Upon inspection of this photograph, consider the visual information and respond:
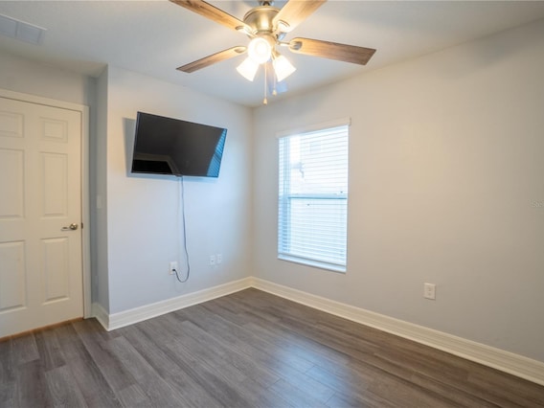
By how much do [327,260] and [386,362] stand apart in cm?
115

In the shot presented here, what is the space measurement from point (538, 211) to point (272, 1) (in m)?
2.19

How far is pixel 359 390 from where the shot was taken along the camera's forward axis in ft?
5.92

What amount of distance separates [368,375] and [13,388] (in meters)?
2.33

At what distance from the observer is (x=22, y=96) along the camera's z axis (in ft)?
7.58

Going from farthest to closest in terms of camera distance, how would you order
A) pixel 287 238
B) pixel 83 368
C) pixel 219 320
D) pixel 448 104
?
pixel 287 238, pixel 219 320, pixel 448 104, pixel 83 368

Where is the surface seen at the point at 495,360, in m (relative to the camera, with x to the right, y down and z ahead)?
(1.62, 1.14, 2.10)

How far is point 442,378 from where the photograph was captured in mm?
1937

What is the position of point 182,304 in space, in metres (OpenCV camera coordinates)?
(-1.00, 1.11, 3.04)

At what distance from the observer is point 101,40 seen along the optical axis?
2074 mm

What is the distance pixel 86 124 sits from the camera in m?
2.66

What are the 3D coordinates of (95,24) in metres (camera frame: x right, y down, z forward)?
(-1.23, -1.25, 1.88)

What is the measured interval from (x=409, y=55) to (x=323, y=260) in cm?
210

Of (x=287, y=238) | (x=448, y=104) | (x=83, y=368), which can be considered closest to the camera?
(x=83, y=368)

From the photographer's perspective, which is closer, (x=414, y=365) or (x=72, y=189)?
(x=414, y=365)

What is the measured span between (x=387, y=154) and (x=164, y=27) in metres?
2.09

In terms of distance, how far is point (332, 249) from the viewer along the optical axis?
303 cm

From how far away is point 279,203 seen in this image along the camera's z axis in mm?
3504

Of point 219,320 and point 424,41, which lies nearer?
point 424,41

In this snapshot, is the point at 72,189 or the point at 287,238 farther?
the point at 287,238

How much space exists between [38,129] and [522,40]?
387 cm

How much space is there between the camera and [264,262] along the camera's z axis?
367 centimetres

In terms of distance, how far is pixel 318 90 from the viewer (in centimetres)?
305
